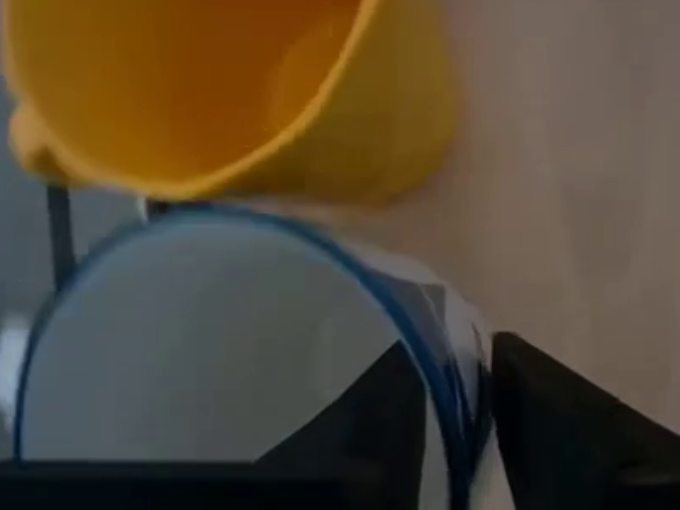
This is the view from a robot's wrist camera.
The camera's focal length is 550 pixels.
<question>How far off is pixel (652,487) from whoever took this picture?</question>
<answer>Around 47 mm.</answer>
<question>Find the distance between pixel (192,87) and the camera.</question>
<answer>Around 166 mm.</answer>
<question>Please tell me the depth of pixel (168,90) as seen from the camera.</question>
<answer>Around 158 mm.</answer>
<question>Given pixel (560,63) and pixel (219,192), return the one closer to the camera.</question>
<answer>Pixel (219,192).</answer>
<question>Distance from camera to pixel (607,5): does it exceed 300 mm? Yes or no?</question>
<answer>No.</answer>
<question>At what distance from the camera does pixel (555,207) appear?</question>
<answer>Around 165 mm.</answer>
<question>Estimate, in the real 3D scene, the distance from pixel (560,63) to pixel (219,192).</question>
<answer>Around 119 mm.</answer>
